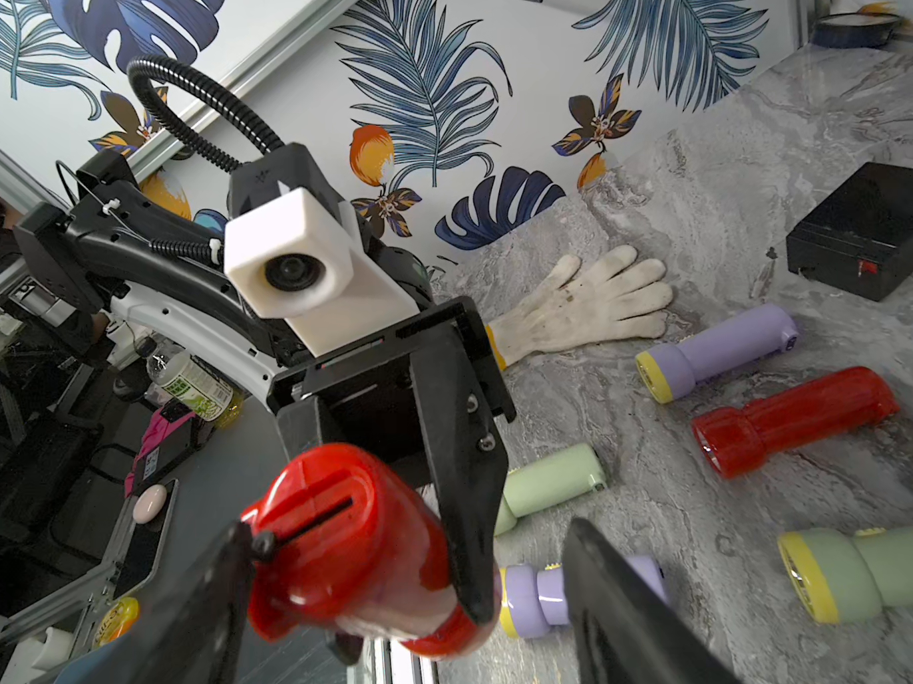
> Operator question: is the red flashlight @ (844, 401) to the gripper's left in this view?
no
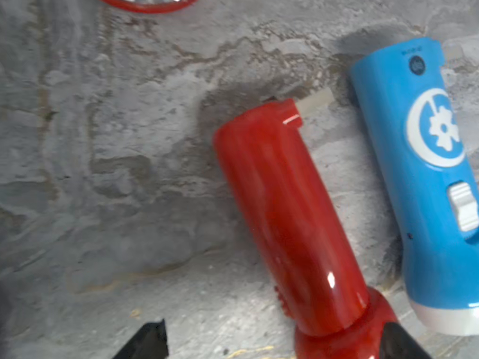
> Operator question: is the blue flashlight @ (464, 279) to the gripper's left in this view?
no
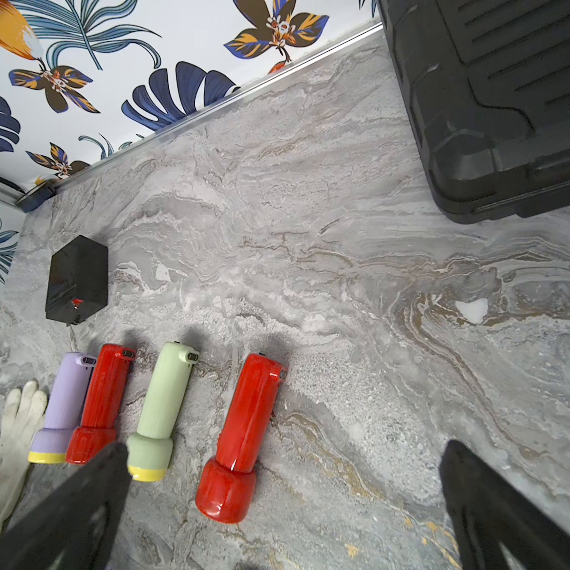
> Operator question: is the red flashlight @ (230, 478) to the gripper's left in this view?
yes
